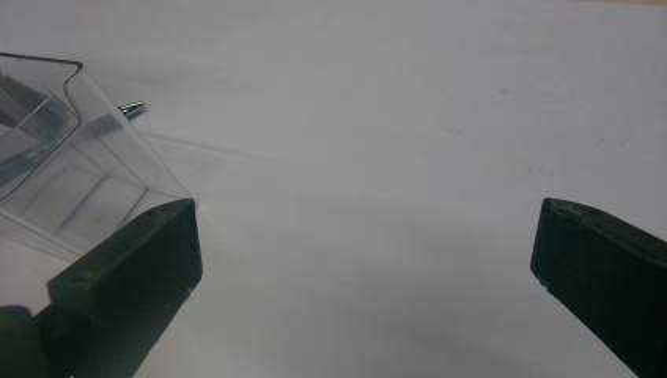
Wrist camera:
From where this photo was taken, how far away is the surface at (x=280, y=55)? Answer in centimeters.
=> I'd estimate 29.7 centimeters.
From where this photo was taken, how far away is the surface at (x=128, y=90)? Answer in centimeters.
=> I'd estimate 30.3 centimeters.
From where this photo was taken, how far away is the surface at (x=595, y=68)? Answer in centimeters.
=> I'd estimate 23.5 centimeters.
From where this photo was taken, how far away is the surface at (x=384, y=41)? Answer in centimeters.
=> I'd estimate 28.7 centimeters.
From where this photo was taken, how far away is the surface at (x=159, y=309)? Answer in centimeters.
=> I'd estimate 7.1 centimeters.
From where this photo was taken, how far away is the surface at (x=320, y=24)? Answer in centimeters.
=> I'd estimate 31.6 centimeters.
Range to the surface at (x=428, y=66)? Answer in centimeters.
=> Approximately 26.0 centimeters.
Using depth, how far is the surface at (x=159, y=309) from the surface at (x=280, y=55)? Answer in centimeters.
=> I'd say 26.7 centimeters.
